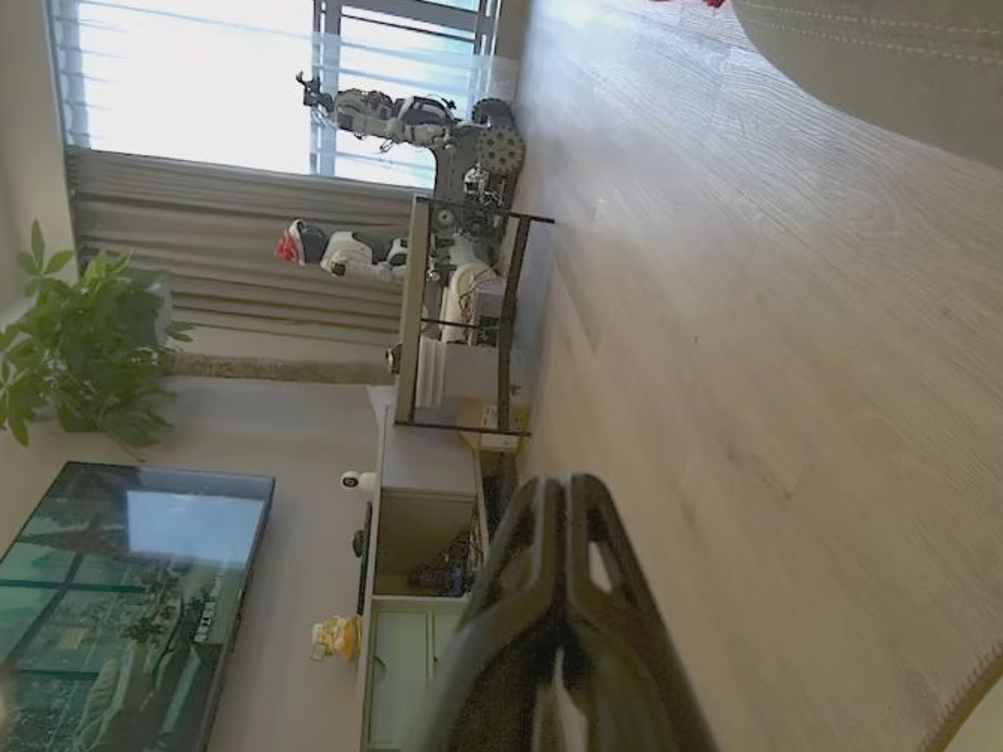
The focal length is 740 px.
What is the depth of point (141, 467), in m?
3.117
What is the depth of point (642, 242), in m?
1.580
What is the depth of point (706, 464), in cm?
117.8
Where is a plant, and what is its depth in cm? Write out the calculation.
Position in the image: (82, 350)
Edges: (70, 431), (109, 254)
Apparent span = √((109 − 70)² + (431 − 254)²) = 181 px
Real span ≈ 84.9 cm
Distance = focal length × real span ÷ apparent span = 740 × 84.9 ÷ 181 = 347.1 cm
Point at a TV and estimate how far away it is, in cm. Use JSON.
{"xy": [75, 675], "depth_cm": 231.0}
